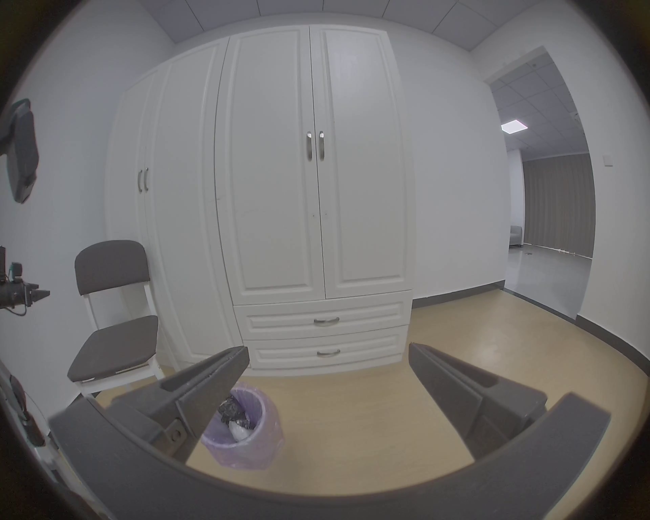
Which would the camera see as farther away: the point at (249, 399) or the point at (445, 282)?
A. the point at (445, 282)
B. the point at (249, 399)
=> A.
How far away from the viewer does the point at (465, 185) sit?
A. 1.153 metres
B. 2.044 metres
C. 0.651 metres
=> A.
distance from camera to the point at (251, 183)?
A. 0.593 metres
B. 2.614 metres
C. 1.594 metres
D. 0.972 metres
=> A.
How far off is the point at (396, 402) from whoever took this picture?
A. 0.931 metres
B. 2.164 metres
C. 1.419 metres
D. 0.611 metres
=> D.
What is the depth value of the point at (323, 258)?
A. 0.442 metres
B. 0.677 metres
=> B.
